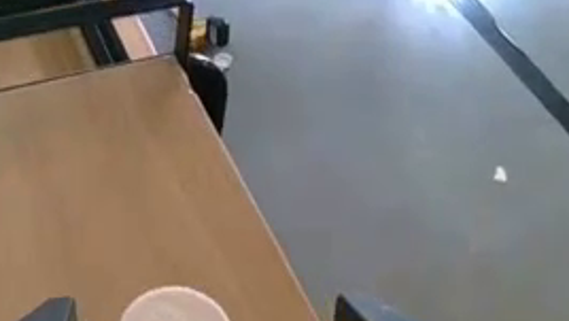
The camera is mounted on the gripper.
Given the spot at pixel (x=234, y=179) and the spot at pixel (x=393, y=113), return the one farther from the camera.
The spot at pixel (x=393, y=113).

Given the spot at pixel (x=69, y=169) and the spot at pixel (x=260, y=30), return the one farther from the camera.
The spot at pixel (x=260, y=30).

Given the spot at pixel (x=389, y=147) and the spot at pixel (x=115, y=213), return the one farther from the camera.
The spot at pixel (x=389, y=147).

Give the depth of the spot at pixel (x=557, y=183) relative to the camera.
1.7 m.

